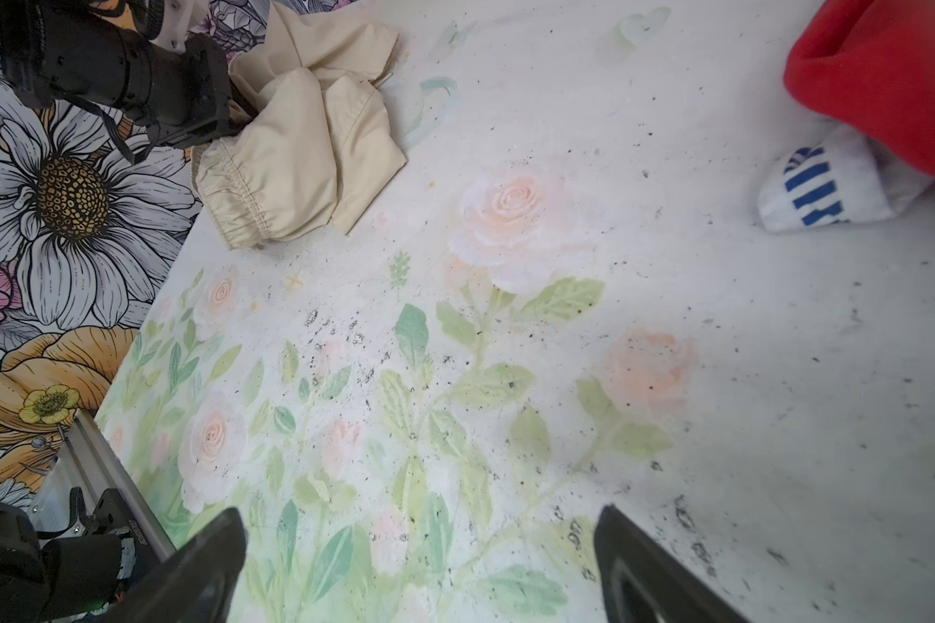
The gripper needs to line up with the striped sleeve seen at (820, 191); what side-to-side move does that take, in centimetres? 19.2 cm to the right
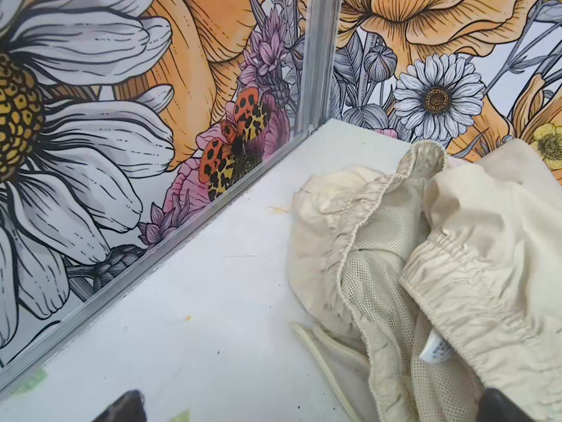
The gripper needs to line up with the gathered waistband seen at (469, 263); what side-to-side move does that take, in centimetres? 9.6 cm to the right
